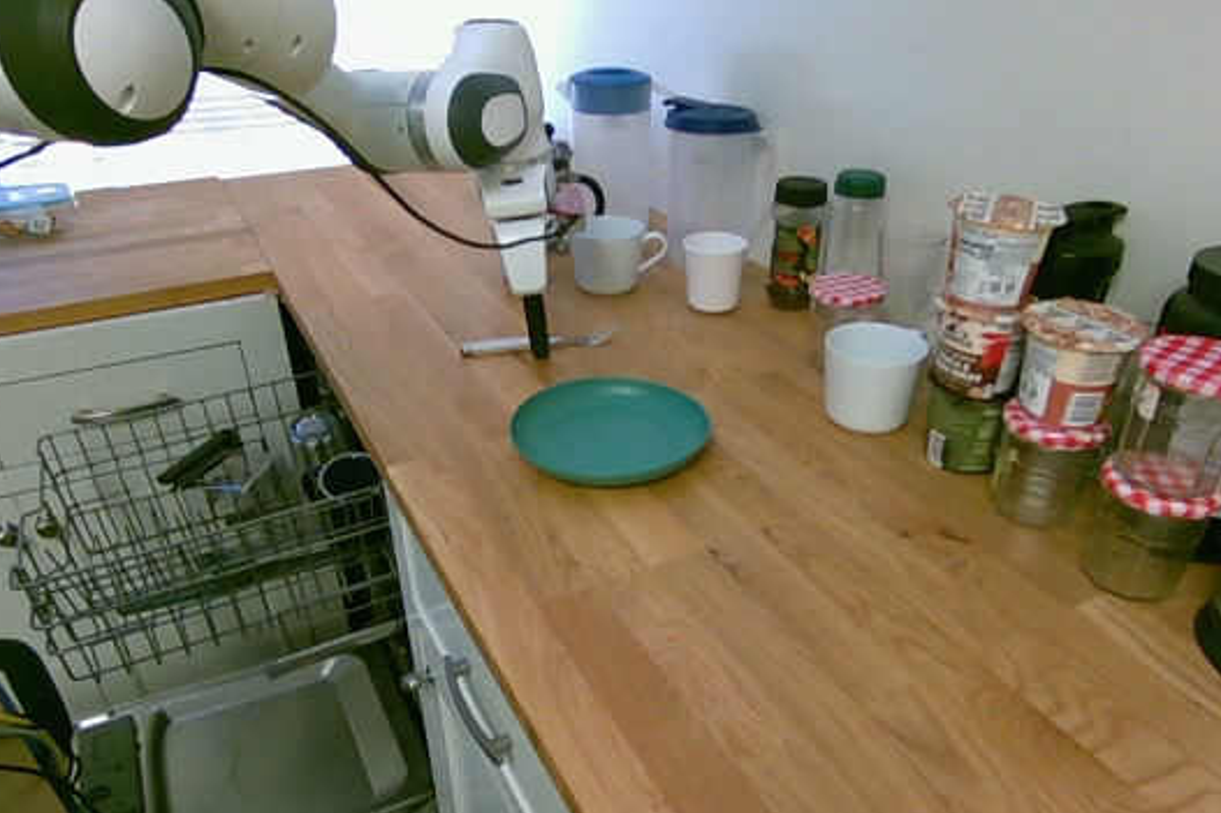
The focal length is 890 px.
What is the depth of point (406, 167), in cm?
87.4
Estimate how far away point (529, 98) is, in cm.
89.5
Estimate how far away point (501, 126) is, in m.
0.843
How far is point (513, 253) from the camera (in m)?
0.911
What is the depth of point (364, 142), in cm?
85.9
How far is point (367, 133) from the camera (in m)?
0.853
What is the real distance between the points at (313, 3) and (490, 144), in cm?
22.7
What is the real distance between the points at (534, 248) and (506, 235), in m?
0.031
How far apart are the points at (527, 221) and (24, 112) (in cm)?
48.2
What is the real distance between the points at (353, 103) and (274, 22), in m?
0.245
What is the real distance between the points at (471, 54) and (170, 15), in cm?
39.3
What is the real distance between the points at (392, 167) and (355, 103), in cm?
6.6
